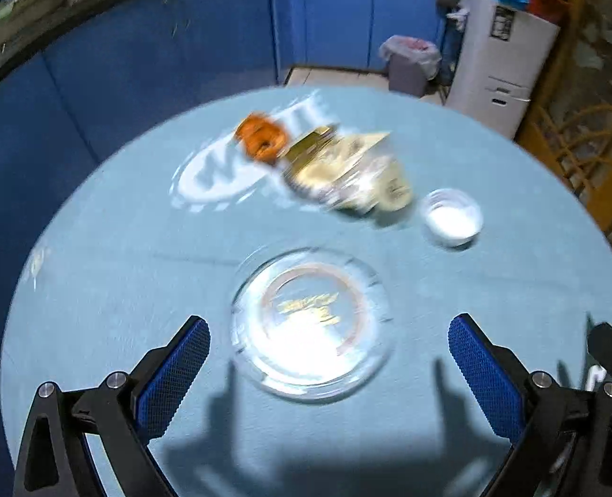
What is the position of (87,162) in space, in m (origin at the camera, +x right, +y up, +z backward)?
(-0.392, 0.146, -0.394)

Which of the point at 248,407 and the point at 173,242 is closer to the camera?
the point at 248,407

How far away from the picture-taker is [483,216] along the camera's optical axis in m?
0.18

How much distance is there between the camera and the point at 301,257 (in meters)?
0.17

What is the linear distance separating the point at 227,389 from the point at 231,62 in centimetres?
101.7

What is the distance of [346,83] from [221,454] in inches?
66.80

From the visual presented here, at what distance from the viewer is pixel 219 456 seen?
0.11m

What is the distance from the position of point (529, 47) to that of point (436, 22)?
67.8 cm

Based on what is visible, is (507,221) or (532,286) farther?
(507,221)

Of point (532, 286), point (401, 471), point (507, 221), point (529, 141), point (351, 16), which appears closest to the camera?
point (401, 471)

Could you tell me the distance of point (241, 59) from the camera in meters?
0.89

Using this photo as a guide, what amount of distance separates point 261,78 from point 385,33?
77.3cm

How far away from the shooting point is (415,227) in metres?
0.18

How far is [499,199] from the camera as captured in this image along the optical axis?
0.19m

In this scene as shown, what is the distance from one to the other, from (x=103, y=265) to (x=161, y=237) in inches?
2.04

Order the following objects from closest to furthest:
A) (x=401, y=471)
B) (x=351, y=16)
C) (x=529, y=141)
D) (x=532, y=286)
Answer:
(x=401, y=471) < (x=532, y=286) < (x=529, y=141) < (x=351, y=16)

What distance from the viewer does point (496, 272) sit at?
156 millimetres

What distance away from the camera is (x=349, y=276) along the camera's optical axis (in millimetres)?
162

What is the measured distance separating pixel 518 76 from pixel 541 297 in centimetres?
113.8

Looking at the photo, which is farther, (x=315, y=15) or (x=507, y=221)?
(x=315, y=15)

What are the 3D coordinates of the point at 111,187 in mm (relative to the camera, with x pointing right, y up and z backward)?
(-177, 53, -217)

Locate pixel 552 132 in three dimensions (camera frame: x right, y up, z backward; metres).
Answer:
(0.967, 0.460, -0.775)

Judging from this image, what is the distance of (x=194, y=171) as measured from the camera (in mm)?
216
